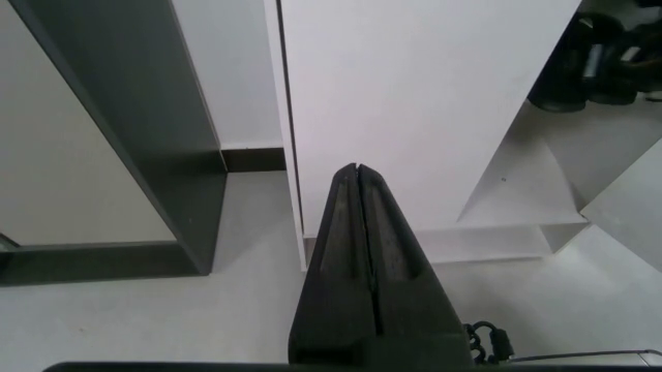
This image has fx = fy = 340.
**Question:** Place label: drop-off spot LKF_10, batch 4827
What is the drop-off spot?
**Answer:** The drop-off spot is LKF_10.

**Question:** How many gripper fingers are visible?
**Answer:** There are two gripper fingers visible.

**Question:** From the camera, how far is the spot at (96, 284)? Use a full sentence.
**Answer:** The distance between the camera and the spot at (96, 284) comes out to 62.2 centimeters.

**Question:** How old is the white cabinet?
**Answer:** I can't tell the white cabinet's age from a photo.

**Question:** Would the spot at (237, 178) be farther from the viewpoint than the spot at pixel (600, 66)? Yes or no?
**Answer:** Yes

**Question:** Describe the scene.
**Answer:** A black gripper points toward a large white panel that looks like a cabinet door, with pale floor below. Dark objects sit in the open space at the upper right, and a thin black cable lies at the lower right. On the left is a pale panel with a dark grey frame.

